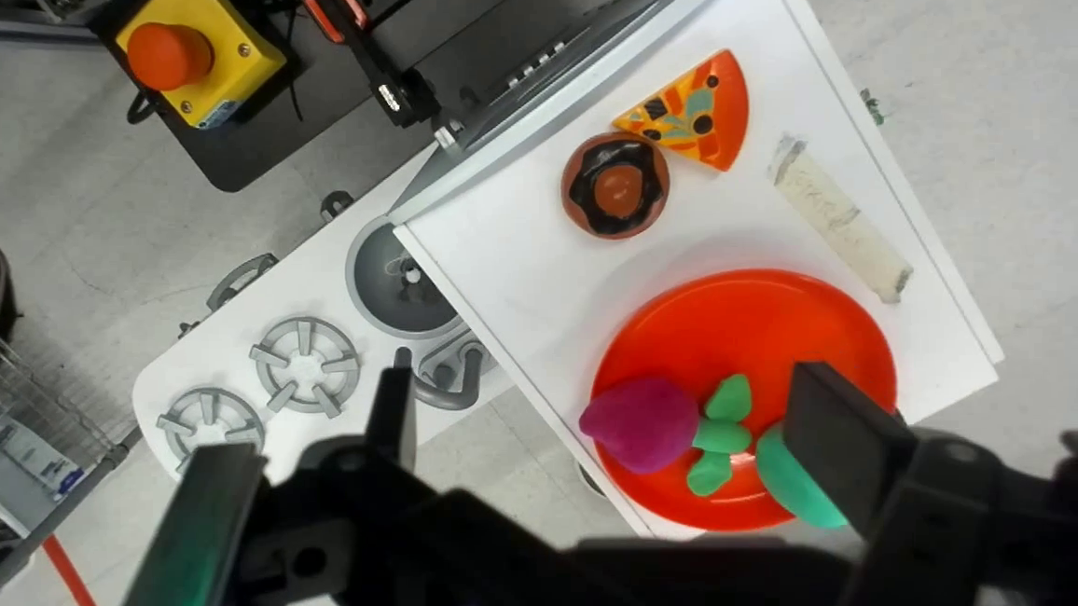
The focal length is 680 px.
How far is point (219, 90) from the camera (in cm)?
43.9
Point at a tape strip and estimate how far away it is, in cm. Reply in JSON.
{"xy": [846, 219], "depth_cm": 39.6}
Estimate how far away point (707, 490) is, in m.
0.443
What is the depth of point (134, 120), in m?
0.512
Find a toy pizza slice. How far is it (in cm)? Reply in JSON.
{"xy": [700, 110], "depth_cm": 36.5}
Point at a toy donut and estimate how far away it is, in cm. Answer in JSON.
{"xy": [615, 189], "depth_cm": 37.5}
